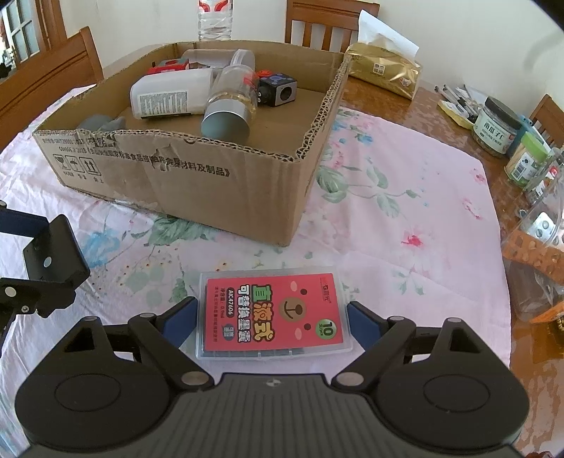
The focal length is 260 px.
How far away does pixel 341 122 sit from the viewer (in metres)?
0.274

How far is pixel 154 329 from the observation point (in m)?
0.079

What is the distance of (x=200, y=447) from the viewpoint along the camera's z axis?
1.35 inches

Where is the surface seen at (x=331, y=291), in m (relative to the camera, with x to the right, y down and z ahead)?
(0.034, 0.029, 0.149)

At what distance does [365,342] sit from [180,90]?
0.826ft

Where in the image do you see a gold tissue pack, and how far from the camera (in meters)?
(384, 73), 0.334 meters

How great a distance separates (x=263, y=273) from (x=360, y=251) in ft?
0.236

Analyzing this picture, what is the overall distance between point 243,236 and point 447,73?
1.269 meters

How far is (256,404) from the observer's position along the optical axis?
0.152 ft

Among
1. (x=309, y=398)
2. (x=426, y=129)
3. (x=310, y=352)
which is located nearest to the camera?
(x=309, y=398)

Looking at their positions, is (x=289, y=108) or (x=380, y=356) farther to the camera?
(x=289, y=108)

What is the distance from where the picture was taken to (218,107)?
179mm

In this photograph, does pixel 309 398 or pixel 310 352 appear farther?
pixel 310 352

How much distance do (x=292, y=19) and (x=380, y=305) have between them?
3.837ft

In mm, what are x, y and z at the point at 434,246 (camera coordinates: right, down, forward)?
(131, 4, 185)

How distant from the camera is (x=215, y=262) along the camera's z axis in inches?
6.75

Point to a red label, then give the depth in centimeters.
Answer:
[273,310], 14.0 centimeters

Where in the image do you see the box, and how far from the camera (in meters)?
(211, 169), 0.130 meters

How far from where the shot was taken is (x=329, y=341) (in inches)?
4.97

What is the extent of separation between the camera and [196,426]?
0.040m
